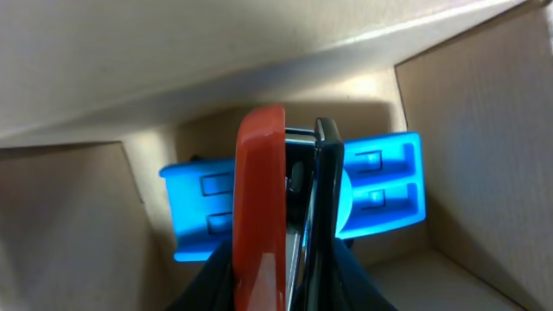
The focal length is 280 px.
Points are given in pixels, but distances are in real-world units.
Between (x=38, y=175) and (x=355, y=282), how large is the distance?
0.386 feet

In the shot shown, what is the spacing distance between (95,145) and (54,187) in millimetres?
38

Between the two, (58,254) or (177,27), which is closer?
(177,27)

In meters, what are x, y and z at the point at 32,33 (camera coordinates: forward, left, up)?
(0.076, 0.067, 0.033)

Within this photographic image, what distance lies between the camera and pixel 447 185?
6.19 inches

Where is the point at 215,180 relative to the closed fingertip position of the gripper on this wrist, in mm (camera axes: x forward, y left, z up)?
(53, 32, 21)

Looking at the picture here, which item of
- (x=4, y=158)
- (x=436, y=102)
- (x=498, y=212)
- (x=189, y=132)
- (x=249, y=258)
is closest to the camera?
(x=249, y=258)

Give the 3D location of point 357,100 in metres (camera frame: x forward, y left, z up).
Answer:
(0.181, -0.051, 0.036)

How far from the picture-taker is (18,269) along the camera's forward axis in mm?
92

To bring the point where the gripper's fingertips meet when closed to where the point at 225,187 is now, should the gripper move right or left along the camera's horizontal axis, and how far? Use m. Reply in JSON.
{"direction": "left", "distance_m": 0.027}

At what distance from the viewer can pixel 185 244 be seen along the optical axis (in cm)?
15.0

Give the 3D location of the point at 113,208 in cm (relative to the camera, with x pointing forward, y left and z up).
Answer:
(14.6, 8.7, -2.8)

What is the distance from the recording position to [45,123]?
0.257 feet

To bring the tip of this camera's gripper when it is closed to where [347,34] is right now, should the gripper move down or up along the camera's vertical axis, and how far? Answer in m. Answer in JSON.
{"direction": "up", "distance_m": 0.070}

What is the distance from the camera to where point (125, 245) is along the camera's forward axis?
149 mm

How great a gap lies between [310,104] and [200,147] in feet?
0.24

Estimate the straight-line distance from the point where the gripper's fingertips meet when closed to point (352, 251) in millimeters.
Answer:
114

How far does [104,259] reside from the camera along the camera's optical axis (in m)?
0.13

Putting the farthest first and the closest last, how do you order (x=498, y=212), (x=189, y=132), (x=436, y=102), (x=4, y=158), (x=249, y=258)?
1. (x=189, y=132)
2. (x=436, y=102)
3. (x=498, y=212)
4. (x=4, y=158)
5. (x=249, y=258)

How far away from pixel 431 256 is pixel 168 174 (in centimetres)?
17.2

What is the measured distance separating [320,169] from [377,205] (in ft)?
0.30

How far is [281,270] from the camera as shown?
0.07 metres

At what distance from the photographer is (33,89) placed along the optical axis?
0.253ft

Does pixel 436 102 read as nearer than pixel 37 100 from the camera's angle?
No

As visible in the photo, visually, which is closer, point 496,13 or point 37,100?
point 37,100

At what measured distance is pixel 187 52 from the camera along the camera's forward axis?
8.0 centimetres

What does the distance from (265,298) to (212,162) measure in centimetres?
8.8
